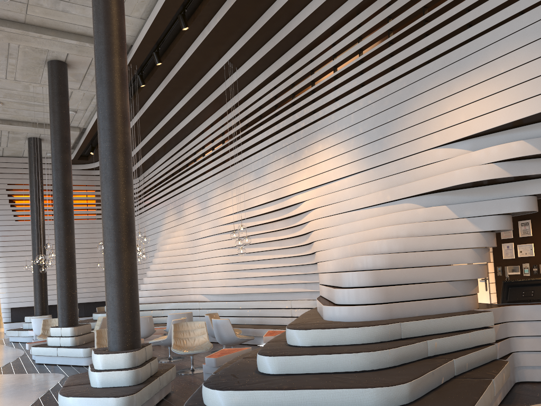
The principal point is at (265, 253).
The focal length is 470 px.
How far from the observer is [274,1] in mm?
7383

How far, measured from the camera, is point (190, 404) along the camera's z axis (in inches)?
160

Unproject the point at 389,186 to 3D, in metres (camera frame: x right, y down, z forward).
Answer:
(1.69, -0.91, 6.34)

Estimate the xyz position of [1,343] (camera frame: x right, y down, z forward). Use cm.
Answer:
(-752, 258, 1331)

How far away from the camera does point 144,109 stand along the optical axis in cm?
1170

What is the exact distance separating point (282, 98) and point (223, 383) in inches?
242

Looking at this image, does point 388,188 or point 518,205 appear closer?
point 518,205

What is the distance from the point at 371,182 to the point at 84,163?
13246 millimetres

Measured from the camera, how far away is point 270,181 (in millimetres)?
8949

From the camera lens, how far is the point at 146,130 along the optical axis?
13.2 meters

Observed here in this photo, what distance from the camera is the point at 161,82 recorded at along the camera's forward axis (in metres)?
10.5

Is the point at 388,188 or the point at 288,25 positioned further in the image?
the point at 288,25

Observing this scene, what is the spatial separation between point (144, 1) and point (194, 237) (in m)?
5.89

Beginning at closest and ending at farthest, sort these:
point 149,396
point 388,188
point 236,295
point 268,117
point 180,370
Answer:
point 149,396
point 388,188
point 180,370
point 268,117
point 236,295

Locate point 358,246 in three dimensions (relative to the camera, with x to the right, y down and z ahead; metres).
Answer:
(1.21, -0.10, 6.03)

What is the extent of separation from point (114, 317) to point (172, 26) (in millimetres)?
5769

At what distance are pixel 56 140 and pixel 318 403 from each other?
26.1 ft

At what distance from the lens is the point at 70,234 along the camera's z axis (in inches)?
362

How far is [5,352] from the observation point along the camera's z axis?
11.3m

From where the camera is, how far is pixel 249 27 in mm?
8079

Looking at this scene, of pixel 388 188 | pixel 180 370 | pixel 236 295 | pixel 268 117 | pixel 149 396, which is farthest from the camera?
pixel 236 295

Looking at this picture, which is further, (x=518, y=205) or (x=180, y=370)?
(x=180, y=370)

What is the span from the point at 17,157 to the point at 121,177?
13236 mm
